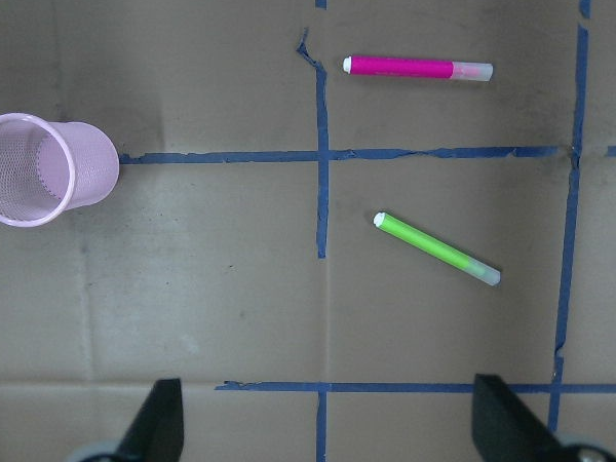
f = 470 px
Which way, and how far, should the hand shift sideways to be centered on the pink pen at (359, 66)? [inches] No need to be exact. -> 2 inches right
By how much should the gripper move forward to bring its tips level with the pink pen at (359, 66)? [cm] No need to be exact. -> ~29 centimeters
